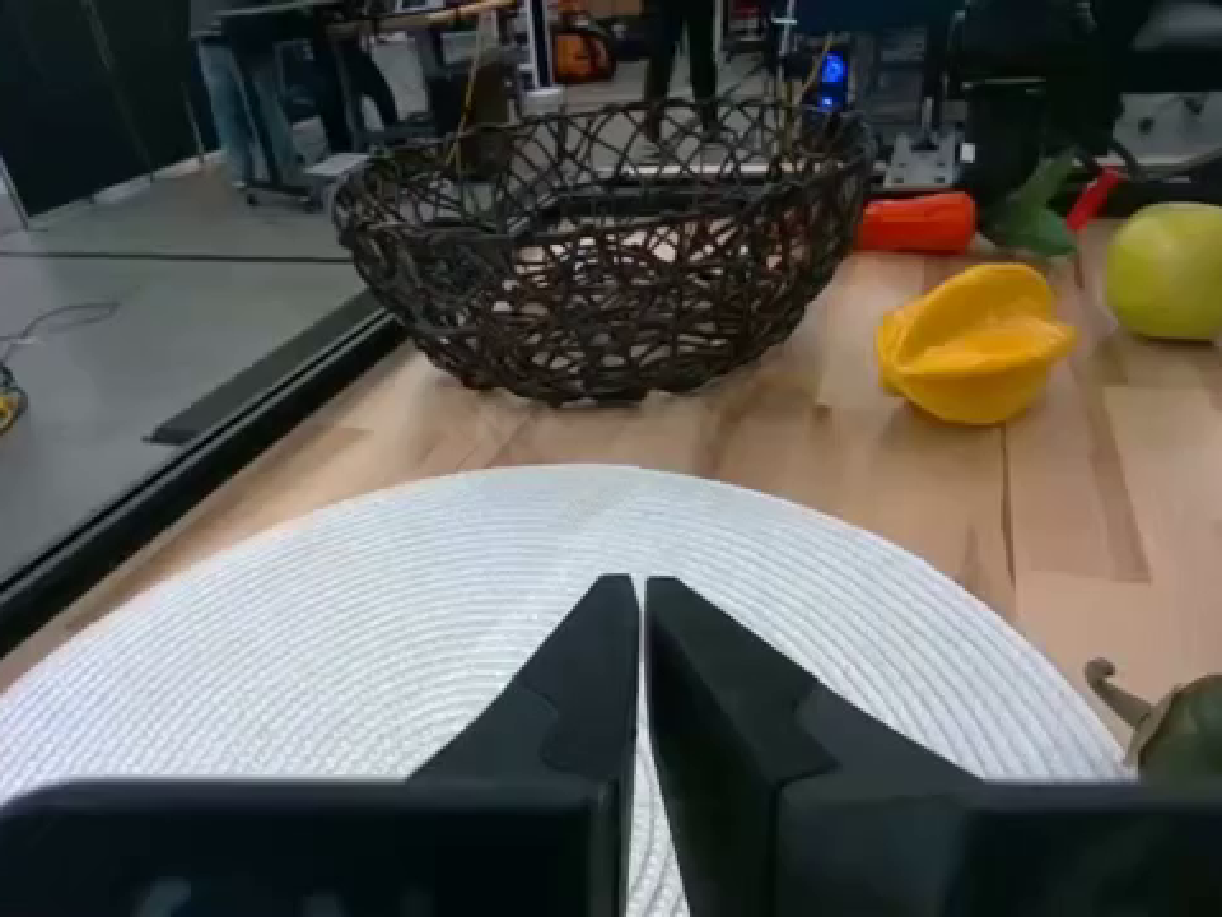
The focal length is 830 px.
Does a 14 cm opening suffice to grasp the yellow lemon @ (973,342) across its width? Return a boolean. true
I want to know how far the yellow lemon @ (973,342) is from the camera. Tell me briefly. Approximately 38.6 cm.
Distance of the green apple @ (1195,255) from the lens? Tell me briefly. It's roughly 42.1 cm from the lens.
